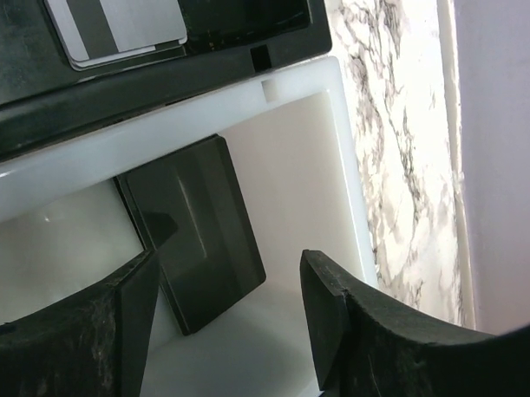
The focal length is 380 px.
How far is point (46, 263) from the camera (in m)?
0.152
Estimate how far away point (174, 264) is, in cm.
18.2
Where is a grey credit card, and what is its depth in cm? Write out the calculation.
Location: (111, 30)
Endpoints: (59, 34), (186, 34)
Size in the image = 186 - 59 = 127 px
True size ≈ 5.3 cm
Depth = focal length × true size / size in the image = 380 × 5.3 / 127 = 15.9 cm
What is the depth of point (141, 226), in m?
0.172
